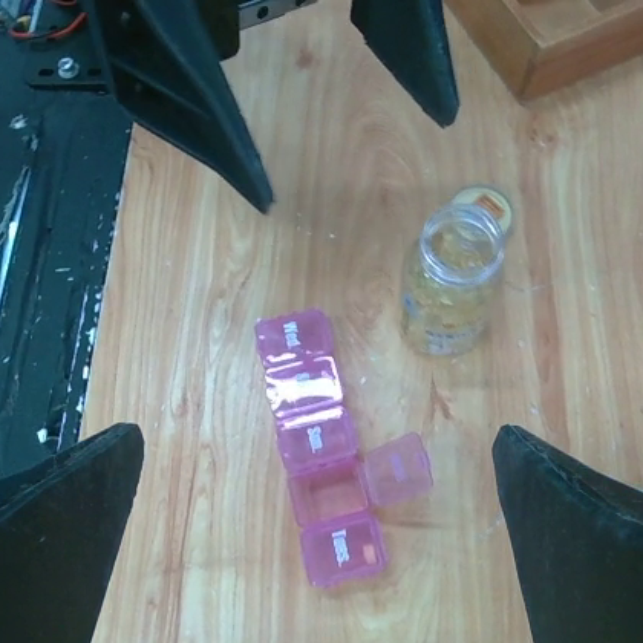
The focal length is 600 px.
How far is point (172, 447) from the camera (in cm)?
33.1
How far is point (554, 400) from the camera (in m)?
0.331
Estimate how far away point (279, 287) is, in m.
0.360
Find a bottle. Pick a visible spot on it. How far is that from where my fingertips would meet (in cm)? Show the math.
Where the fingertips would meet: pixel (315, 442), depth ~ 14.9 cm
Bottle: pixel (453, 267), depth ~ 27.2 cm
Forward = object depth - fingertip depth = 27.2 - 14.9 = 12.3 cm
Right of the fingertips ~ 5.8 cm
Down from the fingertips ~ -6.3 cm
Distance = sqrt(forward**2 + right**2 + down**2) = sqrt(12.3**2 + 5.8**2 + (-6.3)**2) = 15.0 cm
